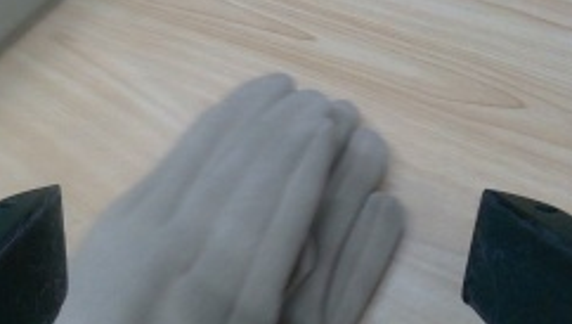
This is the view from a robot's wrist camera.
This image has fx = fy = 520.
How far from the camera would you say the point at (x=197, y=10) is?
Depth: 11.3 in.
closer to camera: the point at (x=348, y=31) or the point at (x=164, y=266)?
The point at (x=164, y=266) is closer.
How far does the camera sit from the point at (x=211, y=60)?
Somewhere near 10.4 in.
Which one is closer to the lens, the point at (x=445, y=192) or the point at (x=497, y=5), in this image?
Looks like the point at (x=445, y=192).
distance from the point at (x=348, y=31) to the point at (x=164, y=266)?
About 5.9 in.
